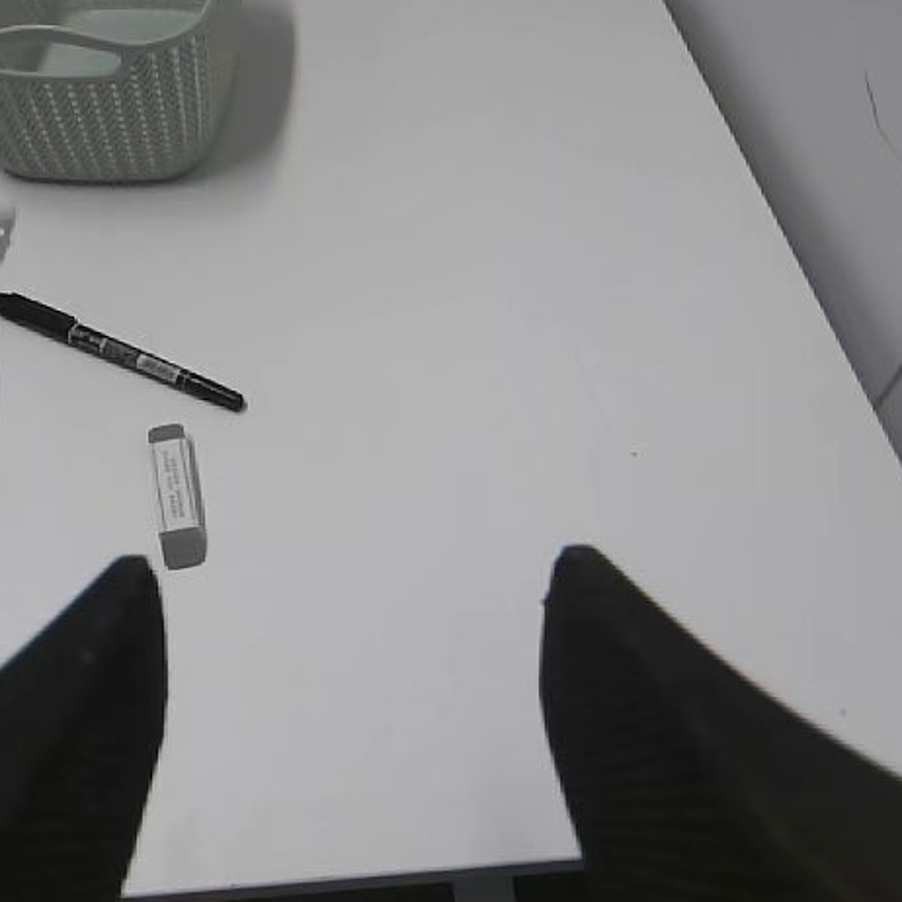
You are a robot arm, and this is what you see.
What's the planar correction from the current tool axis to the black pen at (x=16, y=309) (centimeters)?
15.8 cm left, 6.9 cm down
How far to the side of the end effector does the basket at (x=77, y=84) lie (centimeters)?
12.8 cm left
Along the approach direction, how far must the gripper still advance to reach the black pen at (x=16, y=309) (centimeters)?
34.7 cm
